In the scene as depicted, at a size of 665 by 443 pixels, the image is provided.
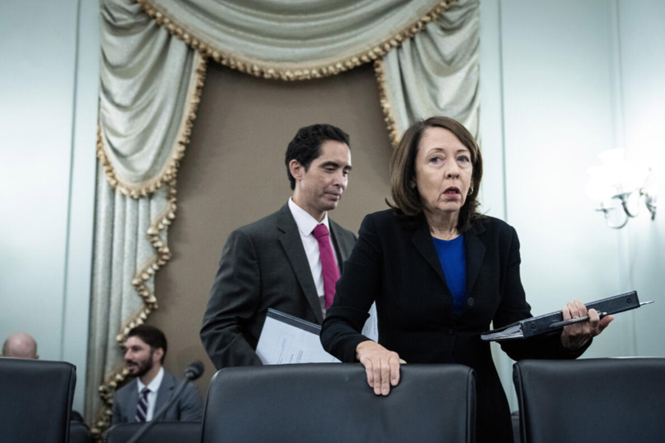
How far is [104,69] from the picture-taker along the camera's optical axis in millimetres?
3997

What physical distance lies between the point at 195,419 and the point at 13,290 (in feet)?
4.20

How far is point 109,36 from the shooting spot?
158 inches

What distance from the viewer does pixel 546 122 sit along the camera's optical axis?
4.04 m

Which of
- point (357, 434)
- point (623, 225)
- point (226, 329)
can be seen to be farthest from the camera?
point (623, 225)

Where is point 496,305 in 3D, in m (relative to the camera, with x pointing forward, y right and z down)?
(1.53, 0.36, 0.18)

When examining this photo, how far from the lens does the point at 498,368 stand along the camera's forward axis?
383 cm

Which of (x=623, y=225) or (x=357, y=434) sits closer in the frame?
(x=357, y=434)

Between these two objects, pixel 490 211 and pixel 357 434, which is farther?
pixel 490 211

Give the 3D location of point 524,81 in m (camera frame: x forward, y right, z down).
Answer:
(4.09, 1.11, -0.81)

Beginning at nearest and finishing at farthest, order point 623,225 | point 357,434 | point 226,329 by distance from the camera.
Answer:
point 357,434, point 226,329, point 623,225

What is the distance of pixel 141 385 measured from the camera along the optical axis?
12.2 ft

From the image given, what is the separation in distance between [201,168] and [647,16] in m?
2.55

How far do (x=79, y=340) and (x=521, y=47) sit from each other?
9.85ft

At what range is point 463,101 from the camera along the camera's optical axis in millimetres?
3982

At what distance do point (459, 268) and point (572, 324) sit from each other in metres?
0.27

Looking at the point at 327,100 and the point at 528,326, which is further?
the point at 327,100

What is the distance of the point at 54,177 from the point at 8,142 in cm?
34

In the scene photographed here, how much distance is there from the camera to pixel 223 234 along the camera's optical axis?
4006mm

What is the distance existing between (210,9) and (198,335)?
1.84 m

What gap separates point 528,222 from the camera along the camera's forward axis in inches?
156

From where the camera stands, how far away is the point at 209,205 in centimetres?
403

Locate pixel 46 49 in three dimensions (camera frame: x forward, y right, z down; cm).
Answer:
(408, -165, -99)
